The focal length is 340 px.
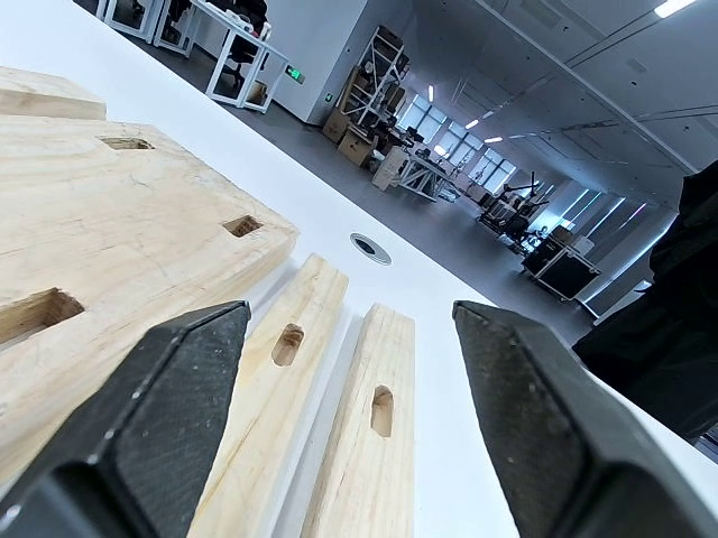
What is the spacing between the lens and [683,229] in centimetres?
89.1

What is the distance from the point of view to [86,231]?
138mm

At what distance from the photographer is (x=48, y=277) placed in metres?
0.112

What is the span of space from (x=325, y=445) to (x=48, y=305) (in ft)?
0.386

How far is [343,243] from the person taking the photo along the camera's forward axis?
36.4 cm

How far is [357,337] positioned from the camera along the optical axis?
0.785ft

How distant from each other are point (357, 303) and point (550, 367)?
0.722 feet

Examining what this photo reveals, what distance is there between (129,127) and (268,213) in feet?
0.349

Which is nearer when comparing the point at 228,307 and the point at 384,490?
the point at 228,307

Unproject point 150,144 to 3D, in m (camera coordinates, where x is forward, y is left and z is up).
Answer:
(0.231, 0.137, 0.100)

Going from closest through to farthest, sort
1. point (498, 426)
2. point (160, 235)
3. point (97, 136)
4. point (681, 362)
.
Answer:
point (498, 426), point (160, 235), point (97, 136), point (681, 362)

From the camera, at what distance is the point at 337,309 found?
210 millimetres

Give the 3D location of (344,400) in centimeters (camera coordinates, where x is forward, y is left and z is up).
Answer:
(16.3, 0.4, -5.2)

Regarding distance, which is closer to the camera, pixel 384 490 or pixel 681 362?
pixel 384 490

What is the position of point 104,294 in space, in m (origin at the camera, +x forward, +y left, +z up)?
(0.120, 0.087, -0.001)

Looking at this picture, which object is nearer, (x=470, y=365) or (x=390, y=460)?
(x=470, y=365)

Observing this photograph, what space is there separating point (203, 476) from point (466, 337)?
0.073m

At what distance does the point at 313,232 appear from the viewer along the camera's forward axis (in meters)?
0.340

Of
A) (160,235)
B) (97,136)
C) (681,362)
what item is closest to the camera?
(160,235)

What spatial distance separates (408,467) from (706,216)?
1142 mm

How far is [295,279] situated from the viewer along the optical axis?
0.211 meters

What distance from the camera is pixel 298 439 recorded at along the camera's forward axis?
0.151 meters

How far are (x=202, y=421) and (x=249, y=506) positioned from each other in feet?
0.141
